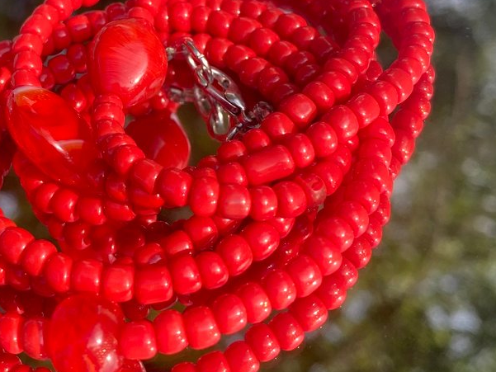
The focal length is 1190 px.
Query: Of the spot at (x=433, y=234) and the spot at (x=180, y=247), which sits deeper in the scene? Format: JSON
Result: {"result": "spot at (x=433, y=234)"}
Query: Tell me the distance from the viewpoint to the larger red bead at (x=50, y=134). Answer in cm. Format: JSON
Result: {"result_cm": 13.4}
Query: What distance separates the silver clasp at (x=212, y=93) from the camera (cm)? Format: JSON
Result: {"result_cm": 15.1}
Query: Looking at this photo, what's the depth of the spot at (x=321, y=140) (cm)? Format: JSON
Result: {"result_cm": 13.2}
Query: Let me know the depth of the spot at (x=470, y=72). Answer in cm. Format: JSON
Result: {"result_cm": 16.8}
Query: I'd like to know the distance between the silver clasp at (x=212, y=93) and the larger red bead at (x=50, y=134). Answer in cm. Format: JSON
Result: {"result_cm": 2.6}
